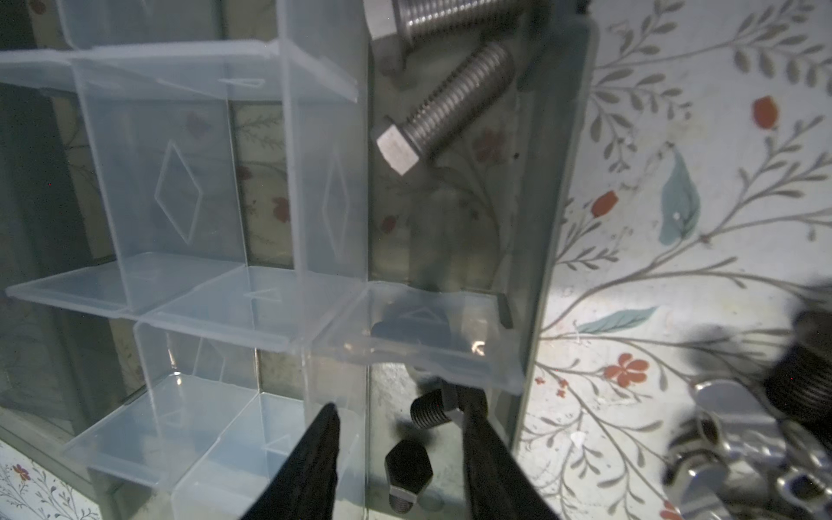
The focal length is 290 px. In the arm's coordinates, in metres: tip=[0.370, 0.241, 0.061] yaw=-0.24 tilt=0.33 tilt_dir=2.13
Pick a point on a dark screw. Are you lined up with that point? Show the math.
Dark screw: pixel (408, 468)
Going straight down, the gripper lands at: (422, 340)
Error right in the image: about -0.003 m
Error up in the image: about -0.058 m
Image right, in the arm's axes = (cos(yaw), sin(yaw)) = (cos(-0.24), sin(-0.24)) = (0.971, -0.238)
Image up, in the arm's axes = (-sin(yaw), cos(yaw)) = (0.238, 0.971)
Move = error right * image right + error up * image up = -0.003 * (0.971, -0.238) + (-0.058) * (0.238, 0.971) = (-0.017, -0.056) m
Goal = tip + move = (0.370, 0.241) + (-0.017, -0.056) = (0.353, 0.185) m
Distance to move = sqrt((-0.017)^2 + (-0.056)^2) = 0.059 m
Lined up (within 0.02 m)? 0.059 >= 0.02, so no
